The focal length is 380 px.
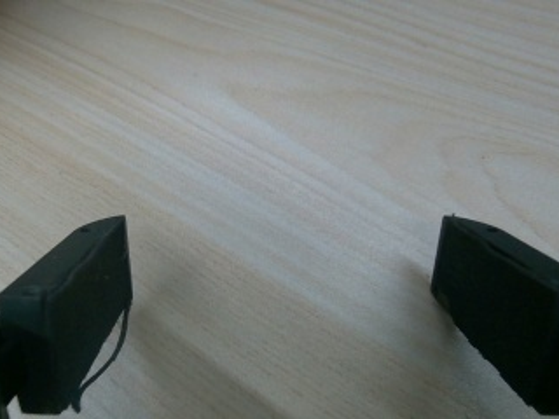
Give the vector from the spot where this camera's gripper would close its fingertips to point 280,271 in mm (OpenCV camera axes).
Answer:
(0, 11, -4)

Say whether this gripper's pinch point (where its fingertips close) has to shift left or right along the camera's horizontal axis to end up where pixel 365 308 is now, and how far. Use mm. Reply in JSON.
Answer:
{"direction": "right", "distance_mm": 23}

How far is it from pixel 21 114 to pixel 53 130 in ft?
0.056

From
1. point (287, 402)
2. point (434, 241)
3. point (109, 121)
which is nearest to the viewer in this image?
point (287, 402)

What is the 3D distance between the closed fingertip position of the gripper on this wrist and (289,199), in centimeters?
1.2

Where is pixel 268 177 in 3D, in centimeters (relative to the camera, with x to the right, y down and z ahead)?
(-0.4, -1.0, 12.3)

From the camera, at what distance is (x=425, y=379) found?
0.315 feet

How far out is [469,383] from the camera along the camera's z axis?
96 mm

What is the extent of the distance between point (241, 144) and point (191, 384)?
0.076 m

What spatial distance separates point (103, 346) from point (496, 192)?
0.122 metres

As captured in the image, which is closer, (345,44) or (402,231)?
(402,231)

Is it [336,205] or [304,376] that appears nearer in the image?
[304,376]

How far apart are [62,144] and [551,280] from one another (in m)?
0.142

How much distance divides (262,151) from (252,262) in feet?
0.130

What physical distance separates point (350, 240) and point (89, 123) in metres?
0.101

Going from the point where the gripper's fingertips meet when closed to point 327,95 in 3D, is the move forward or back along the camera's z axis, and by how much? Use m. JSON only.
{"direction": "forward", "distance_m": 0.026}

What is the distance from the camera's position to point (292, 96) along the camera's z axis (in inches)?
5.46

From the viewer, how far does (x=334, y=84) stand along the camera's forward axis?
0.464 ft

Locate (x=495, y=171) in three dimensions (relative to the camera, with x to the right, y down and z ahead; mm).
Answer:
(67, -12, 124)

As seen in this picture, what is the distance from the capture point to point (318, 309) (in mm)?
104

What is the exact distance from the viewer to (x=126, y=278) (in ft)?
0.275

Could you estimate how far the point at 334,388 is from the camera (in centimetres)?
9.5

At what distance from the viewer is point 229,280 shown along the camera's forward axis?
10.7 centimetres

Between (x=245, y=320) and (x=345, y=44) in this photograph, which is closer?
(x=245, y=320)

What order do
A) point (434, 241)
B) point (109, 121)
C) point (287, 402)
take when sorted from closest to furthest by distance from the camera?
point (287, 402) < point (434, 241) < point (109, 121)

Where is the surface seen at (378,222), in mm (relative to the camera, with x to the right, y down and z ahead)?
(29, 4, 116)

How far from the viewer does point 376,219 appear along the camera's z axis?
4.58 inches
